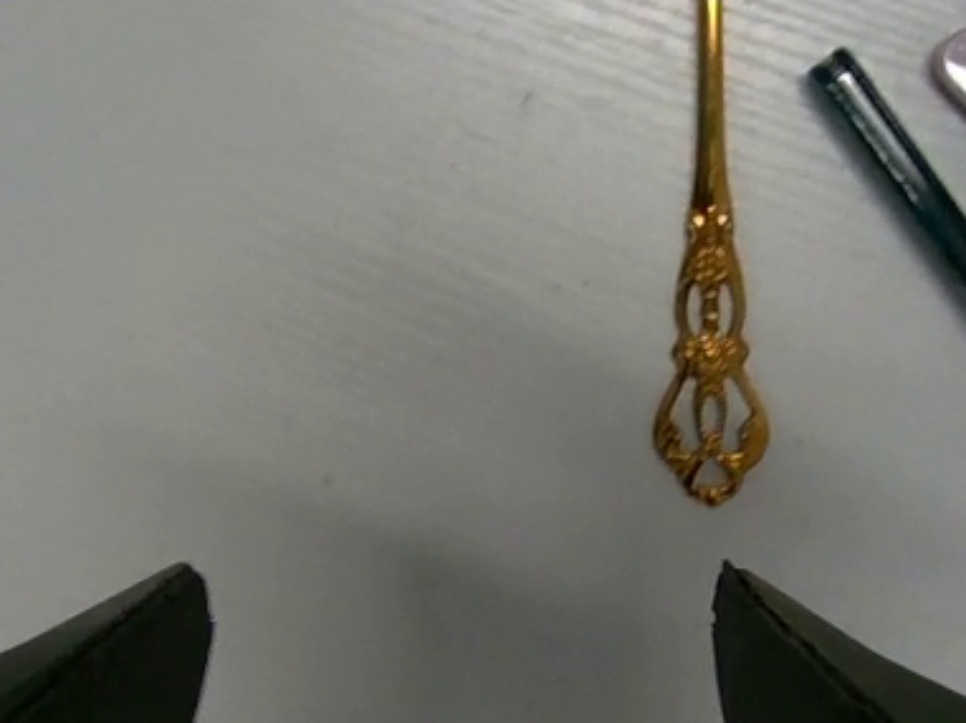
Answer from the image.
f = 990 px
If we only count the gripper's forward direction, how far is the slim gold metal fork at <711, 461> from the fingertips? 6.7 cm.
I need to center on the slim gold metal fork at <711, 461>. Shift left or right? Right.
